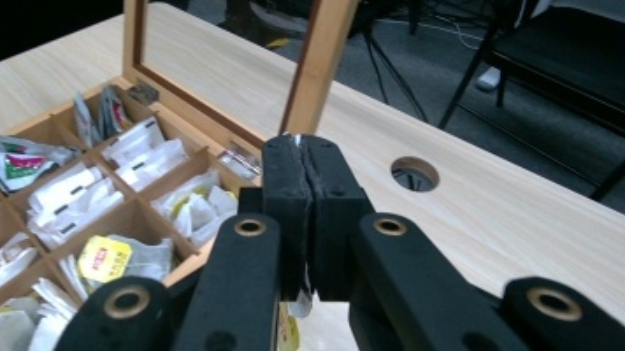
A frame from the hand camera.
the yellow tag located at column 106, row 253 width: 0.032 metres
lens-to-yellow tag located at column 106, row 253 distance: 0.261 metres
